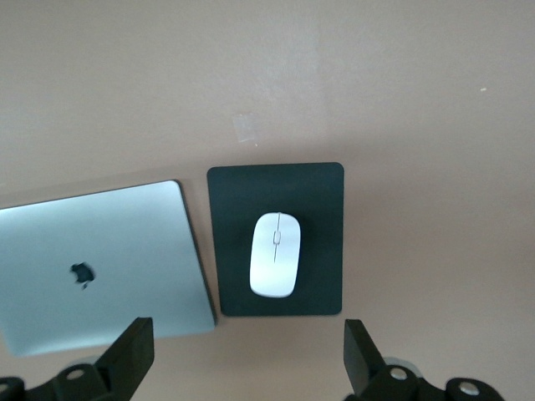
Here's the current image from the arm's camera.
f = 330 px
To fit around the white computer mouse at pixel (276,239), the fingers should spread 0.06 metres.
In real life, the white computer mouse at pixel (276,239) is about 0.11 metres long.
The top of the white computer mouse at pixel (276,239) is 0.02 metres above the tabletop.
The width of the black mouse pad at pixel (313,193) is 0.16 metres.
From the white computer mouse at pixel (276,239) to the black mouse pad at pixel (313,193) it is 0.07 metres.
